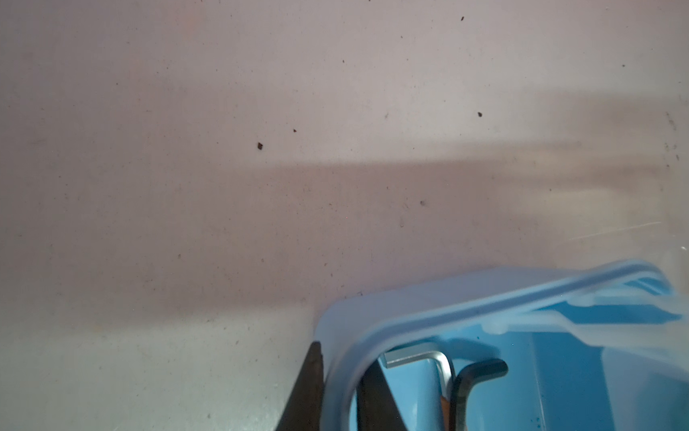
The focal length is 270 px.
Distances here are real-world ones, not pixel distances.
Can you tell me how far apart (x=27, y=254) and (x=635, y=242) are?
1.245 feet

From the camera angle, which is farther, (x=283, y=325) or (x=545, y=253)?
(x=545, y=253)

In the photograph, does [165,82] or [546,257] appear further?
[546,257]

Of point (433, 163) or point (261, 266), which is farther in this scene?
point (433, 163)

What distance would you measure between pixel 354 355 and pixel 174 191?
112 mm

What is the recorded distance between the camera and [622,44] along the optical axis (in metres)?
0.236

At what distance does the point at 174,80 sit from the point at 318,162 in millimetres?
84

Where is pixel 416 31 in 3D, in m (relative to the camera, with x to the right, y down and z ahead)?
(0.048, -0.115, 0.178)

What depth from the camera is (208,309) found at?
13.1cm

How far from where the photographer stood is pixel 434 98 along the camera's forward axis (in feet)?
0.579

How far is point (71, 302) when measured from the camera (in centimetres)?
11.6

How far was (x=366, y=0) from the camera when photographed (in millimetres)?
169

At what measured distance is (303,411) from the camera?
0.215 feet

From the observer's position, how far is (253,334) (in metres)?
0.137

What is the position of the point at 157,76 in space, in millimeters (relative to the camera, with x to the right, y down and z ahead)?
(-96, -66, 132)

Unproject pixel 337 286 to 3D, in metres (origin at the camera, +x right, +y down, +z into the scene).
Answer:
(-0.004, 0.037, 0.150)

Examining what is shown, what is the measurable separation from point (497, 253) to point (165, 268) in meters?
0.193

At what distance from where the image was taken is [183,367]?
12.7 cm

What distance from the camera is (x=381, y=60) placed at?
0.552 feet

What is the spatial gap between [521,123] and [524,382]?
0.531 feet

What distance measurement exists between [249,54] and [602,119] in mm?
271
